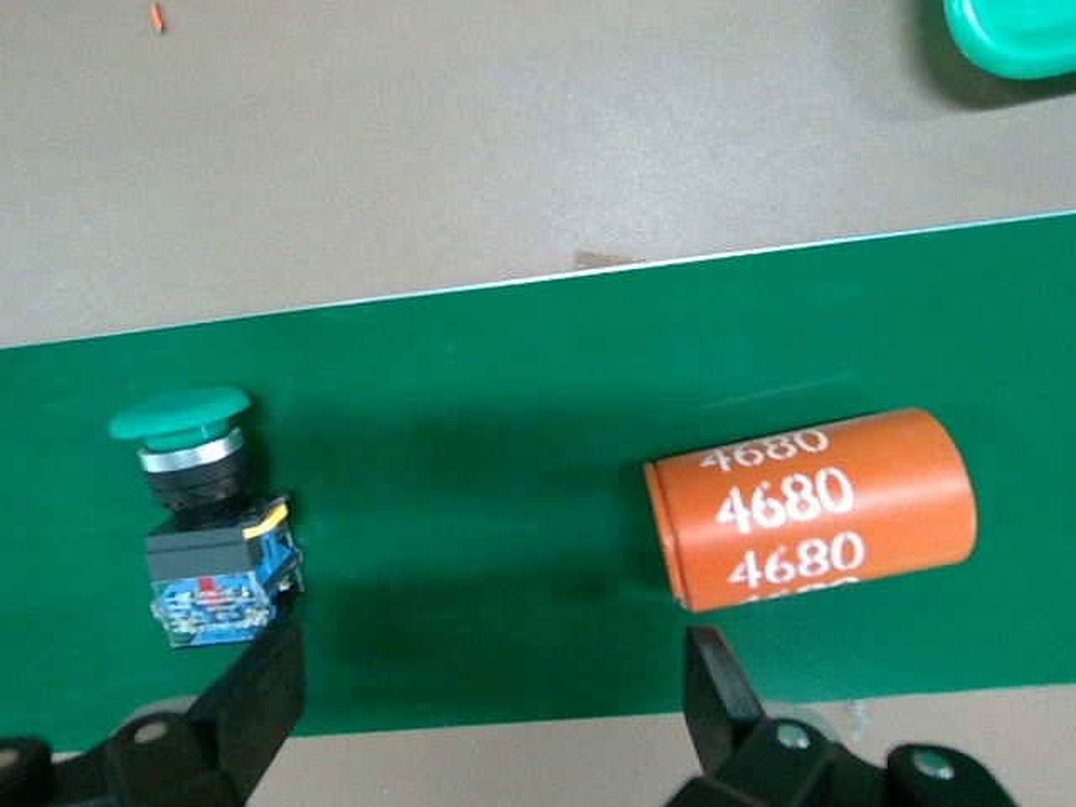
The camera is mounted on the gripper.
**Question:** If someone assumed the green-capped button at pixel (189, 419) was exactly as large as the orange cylinder at pixel (858, 500), would they overestimate or underestimate the size of the green-capped button at pixel (189, 419)?
**Answer:** Overestimate

**Question:** Lit by the same flash from equal distance, which of the green-capped button at pixel (189, 419) or the orange cylinder at pixel (858, 500) would block less of the light?
**Answer:** The green-capped button

**Question:** Wiping the photo from its left edge toward its right edge, which gets reached sooner, the green-capped button at pixel (189, 419) or the orange cylinder at pixel (858, 500)?
**Answer:** The green-capped button

**Question:** After a horizontal flip of the picture, would the orange cylinder at pixel (858, 500) sit further to the right or left than the green-capped button at pixel (189, 419)?
**Answer:** Left

